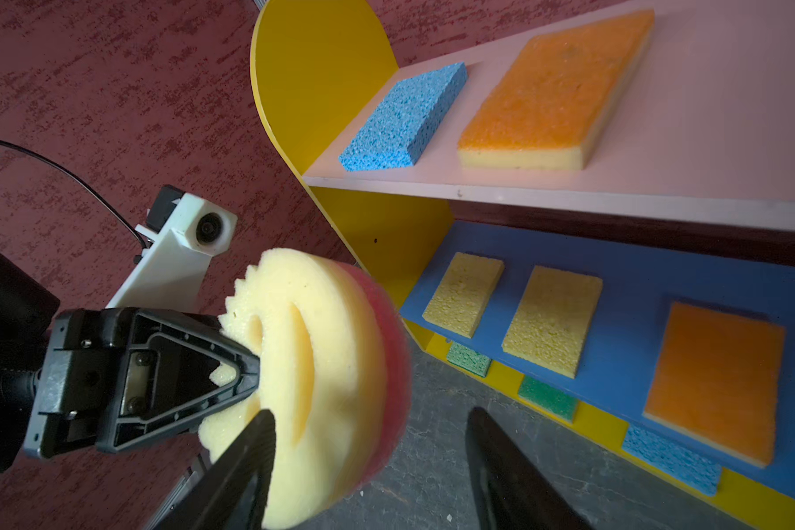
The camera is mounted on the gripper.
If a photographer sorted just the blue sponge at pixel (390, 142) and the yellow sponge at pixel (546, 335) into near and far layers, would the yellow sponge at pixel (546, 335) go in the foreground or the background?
The background.

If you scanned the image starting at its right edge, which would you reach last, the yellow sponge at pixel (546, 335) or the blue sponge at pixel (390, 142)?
The blue sponge.

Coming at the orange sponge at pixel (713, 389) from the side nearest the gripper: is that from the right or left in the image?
Left.

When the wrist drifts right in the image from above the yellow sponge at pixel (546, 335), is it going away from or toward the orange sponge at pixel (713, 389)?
Toward.

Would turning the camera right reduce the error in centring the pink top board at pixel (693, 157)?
Yes.

